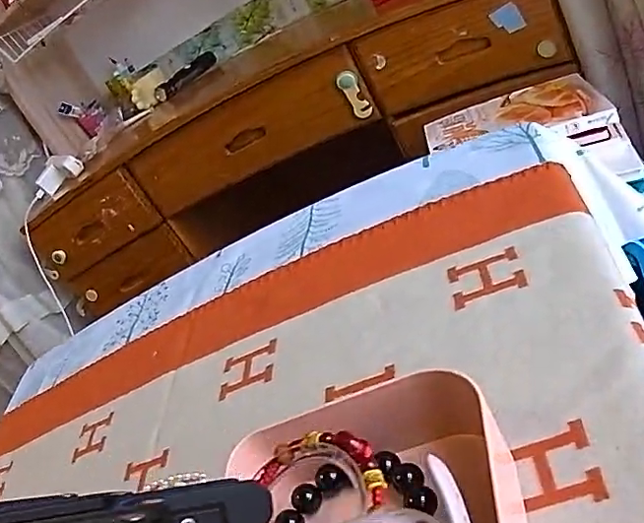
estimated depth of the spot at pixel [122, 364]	545 millimetres
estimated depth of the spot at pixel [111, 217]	1231 millimetres
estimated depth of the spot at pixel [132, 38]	1539 millimetres
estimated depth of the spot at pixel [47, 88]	1454 millimetres
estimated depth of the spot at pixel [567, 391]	257 millimetres
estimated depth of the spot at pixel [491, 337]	312 millimetres
